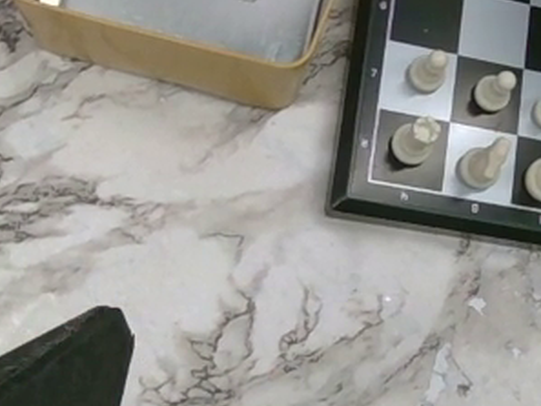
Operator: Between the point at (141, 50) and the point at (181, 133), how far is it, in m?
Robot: About 0.042 metres.
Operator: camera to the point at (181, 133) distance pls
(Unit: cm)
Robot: About 34.6 centimetres.
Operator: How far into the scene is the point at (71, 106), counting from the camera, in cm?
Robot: About 34.5 centimetres.
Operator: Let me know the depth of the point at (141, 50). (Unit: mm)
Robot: About 320 millimetres.
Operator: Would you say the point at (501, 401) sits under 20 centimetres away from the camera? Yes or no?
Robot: No.
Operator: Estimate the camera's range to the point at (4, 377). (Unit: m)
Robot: About 0.111 metres.
